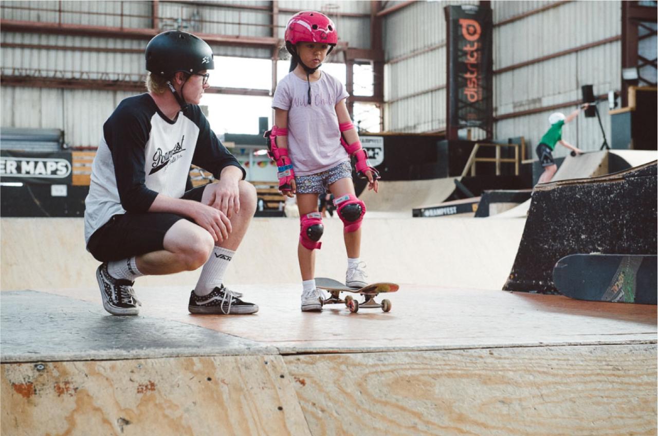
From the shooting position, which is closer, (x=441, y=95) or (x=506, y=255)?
(x=506, y=255)

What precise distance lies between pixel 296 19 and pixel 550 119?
10.3 meters

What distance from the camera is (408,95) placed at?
25797 mm

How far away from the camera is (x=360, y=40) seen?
27.1m

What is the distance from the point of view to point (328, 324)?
2.43 m

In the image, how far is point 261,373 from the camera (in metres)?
1.65

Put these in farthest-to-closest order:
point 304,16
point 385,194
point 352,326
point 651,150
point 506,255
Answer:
1. point 385,194
2. point 651,150
3. point 506,255
4. point 304,16
5. point 352,326

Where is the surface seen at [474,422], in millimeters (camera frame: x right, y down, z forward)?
(380, 534, 1777)

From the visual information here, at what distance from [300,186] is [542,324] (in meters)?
1.36

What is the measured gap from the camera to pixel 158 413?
156cm

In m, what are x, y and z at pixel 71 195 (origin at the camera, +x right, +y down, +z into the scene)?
(-6.07, -0.54, 16.00)

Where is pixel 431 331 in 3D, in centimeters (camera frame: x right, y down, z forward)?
(32, 36, 216)

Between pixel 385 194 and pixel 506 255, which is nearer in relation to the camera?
pixel 506 255

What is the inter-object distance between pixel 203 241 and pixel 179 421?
3.10 ft

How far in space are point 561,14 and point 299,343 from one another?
2032cm

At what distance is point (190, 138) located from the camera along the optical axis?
2721 mm

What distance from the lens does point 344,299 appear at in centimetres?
349

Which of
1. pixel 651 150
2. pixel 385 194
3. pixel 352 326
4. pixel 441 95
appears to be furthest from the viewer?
pixel 441 95

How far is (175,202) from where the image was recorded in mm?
2473

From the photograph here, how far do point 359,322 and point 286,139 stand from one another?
3.74 ft

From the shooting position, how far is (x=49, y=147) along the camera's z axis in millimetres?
22547

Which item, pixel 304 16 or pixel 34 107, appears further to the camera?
pixel 34 107

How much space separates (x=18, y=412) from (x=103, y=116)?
24.5 metres
